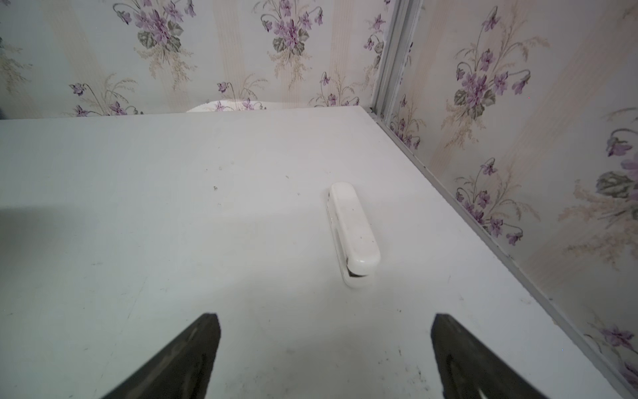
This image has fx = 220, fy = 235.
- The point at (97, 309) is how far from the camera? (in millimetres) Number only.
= 173
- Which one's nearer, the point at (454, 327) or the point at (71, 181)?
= point at (454, 327)
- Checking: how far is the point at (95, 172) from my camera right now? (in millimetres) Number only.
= 280
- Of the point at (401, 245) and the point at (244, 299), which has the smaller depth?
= point at (244, 299)
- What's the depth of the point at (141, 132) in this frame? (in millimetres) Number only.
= 366
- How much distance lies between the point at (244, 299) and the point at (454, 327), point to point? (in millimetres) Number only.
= 159
